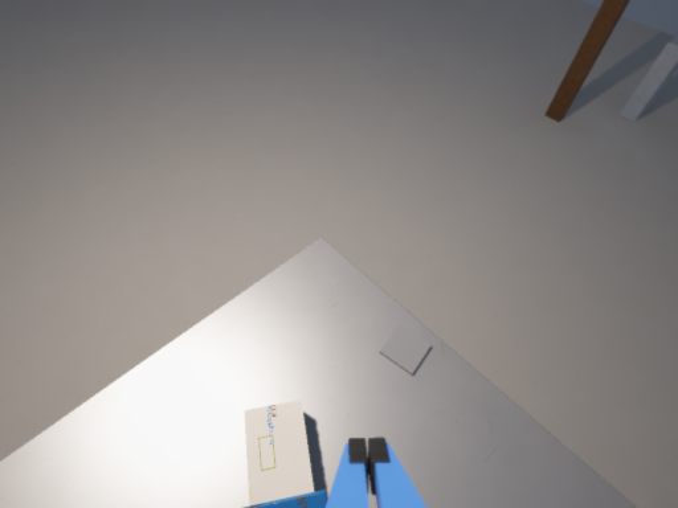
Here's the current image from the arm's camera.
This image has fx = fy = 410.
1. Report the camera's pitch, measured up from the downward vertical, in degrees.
about 37°
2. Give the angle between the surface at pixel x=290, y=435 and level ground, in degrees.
about 0°
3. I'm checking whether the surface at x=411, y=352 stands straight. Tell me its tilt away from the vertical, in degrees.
about 90°
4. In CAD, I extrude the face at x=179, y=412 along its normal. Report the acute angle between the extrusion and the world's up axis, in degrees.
about 0°
